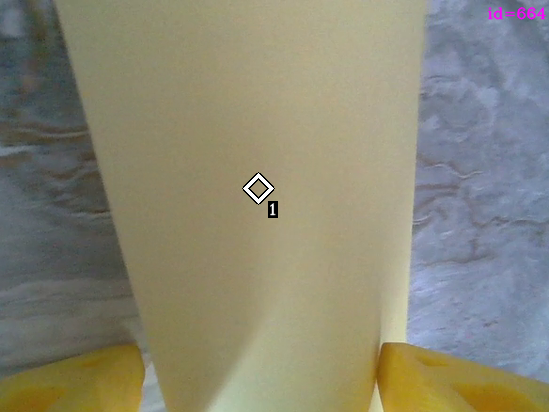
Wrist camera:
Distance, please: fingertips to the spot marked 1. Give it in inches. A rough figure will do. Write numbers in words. Two inches.
